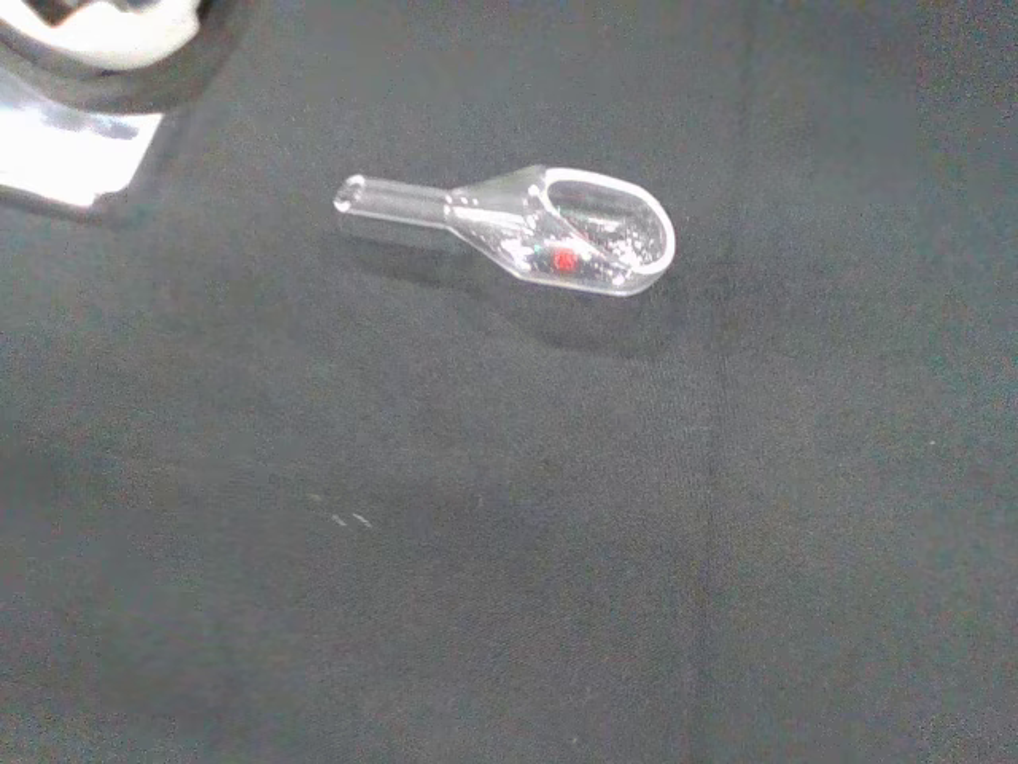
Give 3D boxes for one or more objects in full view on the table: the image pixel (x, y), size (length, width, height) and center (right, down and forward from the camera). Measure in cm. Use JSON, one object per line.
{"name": "clear glass scoop", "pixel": [562, 228], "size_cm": [10.8, 3.2, 2.2], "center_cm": [-0.1, -5.0, 31.2]}

